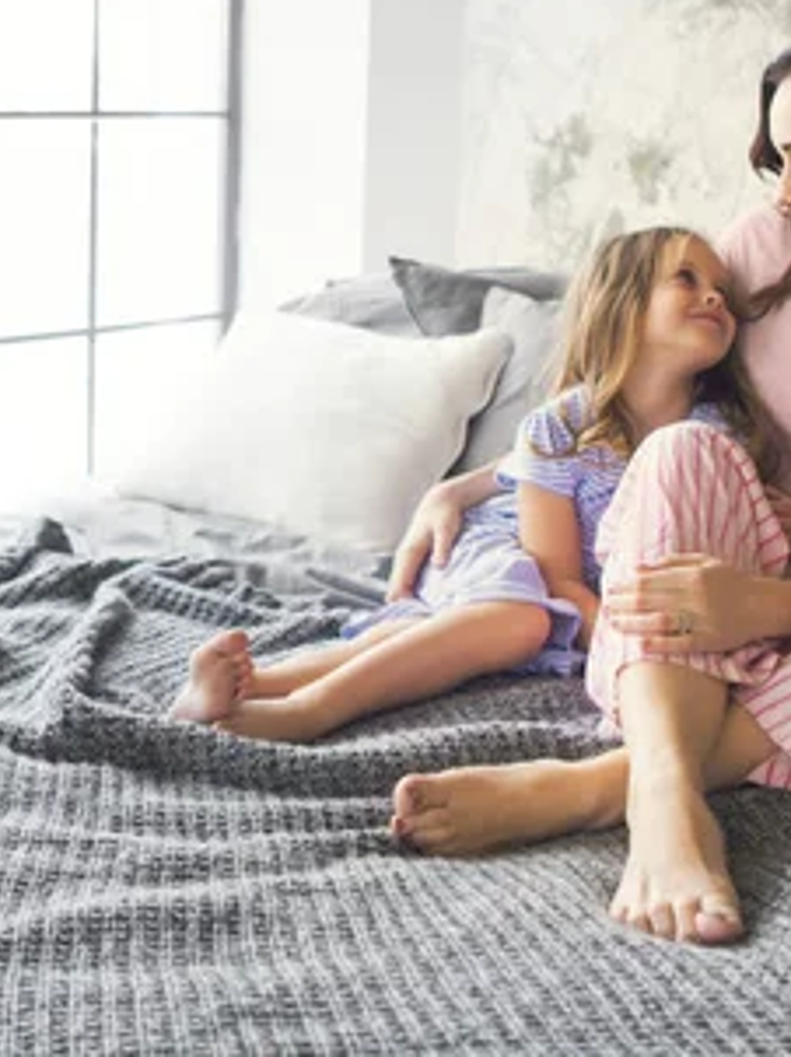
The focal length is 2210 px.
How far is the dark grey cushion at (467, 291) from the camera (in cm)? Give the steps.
Edge pixels: (390, 272), (567, 287)
True span ~ 24.3 cm
Span in the image = sqrt((567 - 390)**2 + (287 - 272)**2) = 178 px
Distance = focal length * true span / span in the image = 2210 * 24.3 / 178 = 301.7 cm
